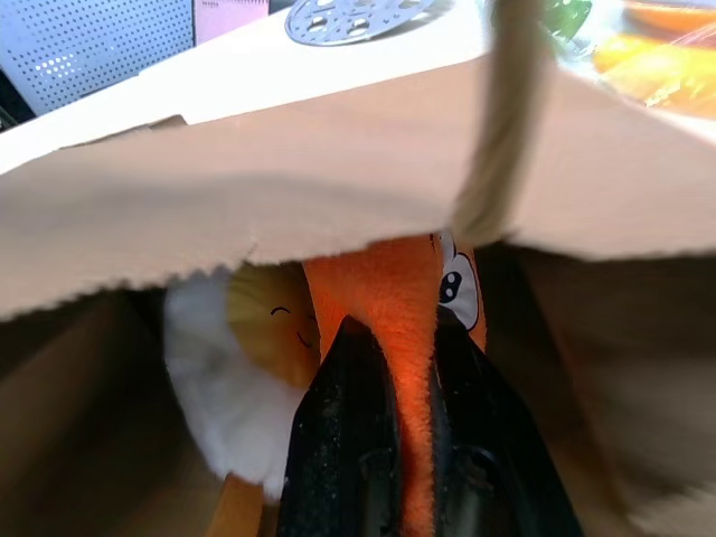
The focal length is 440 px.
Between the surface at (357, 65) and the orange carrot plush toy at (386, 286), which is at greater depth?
surface at (357, 65)
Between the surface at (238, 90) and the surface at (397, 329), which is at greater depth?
surface at (238, 90)
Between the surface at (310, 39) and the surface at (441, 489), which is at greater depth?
surface at (310, 39)
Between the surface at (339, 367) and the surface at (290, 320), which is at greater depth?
surface at (290, 320)
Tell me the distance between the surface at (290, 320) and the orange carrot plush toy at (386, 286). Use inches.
2.3
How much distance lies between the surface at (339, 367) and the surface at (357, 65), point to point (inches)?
18.0
